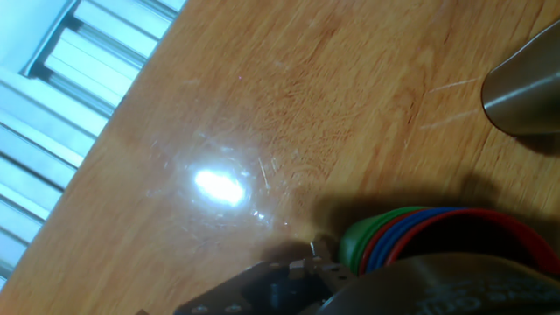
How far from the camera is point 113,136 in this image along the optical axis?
301mm

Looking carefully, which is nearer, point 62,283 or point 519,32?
point 62,283

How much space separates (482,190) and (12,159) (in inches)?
14.15

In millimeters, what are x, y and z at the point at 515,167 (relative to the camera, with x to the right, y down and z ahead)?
(182, 7, 314)

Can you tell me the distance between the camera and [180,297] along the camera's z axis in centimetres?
29.0

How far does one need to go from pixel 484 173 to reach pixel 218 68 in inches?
8.82

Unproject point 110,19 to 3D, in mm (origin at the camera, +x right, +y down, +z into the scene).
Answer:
(-137, -109, 311)

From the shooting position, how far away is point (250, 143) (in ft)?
1.00

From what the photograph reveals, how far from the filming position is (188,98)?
306 mm

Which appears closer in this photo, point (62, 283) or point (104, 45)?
point (62, 283)

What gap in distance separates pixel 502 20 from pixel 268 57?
0.20 meters

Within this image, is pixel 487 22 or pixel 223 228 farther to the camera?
pixel 487 22

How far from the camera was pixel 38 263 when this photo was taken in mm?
288

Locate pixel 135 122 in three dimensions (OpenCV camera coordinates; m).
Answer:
(-0.115, -0.028, 0.302)

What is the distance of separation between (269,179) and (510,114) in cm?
18.2

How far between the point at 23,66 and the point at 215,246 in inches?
7.77

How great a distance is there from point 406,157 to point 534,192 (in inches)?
4.11

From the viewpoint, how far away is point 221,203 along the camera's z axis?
0.981 feet

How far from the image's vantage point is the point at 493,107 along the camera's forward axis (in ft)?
1.00

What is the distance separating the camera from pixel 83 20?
12.20 inches

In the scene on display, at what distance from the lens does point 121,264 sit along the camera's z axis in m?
0.29
